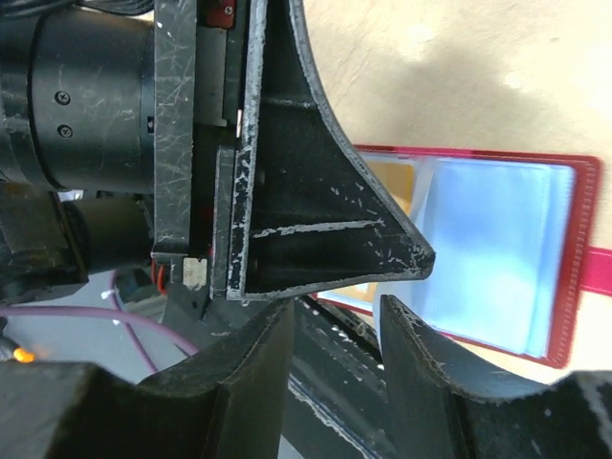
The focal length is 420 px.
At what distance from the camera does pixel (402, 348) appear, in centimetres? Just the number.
9.2

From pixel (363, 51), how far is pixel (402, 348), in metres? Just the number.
0.195

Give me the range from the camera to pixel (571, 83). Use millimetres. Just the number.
176

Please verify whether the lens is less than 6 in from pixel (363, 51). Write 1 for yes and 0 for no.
0

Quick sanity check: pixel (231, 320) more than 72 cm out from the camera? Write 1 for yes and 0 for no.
0

